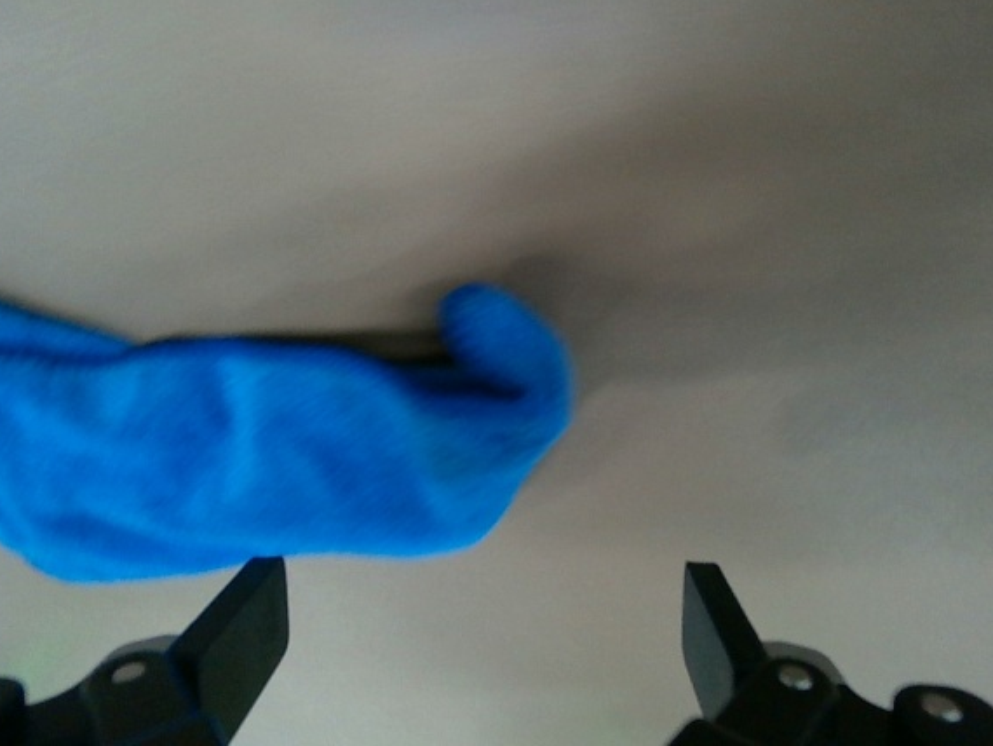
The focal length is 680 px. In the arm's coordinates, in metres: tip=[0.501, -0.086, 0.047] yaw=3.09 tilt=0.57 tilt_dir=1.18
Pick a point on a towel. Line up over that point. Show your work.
Towel: pixel (176, 457)
Where the gripper would land: (522, 462)
Error right in the picture: about -0.118 m
Error up in the picture: about -0.021 m
Picture right, in the arm's axes = (cos(yaw), sin(yaw)) = (cos(3.09), sin(3.09)) = (-0.999, 0.052)
Picture up, in the arm's axes = (-sin(yaw), cos(yaw)) = (-0.052, -0.999)
Move = error right * picture right + error up * picture up = -0.118 * (-0.999, 0.052) + (-0.021) * (-0.052, -0.999) = (0.119, 0.015) m
New position = tip + move = (0.501, -0.086) + (0.119, 0.015) = (0.620, -0.071) m
Distance to move = sqrt(0.119^2 + 0.015^2) = 0.120 m
Lined up already (within 0.02 m)? 0.120 >= 0.02, so no
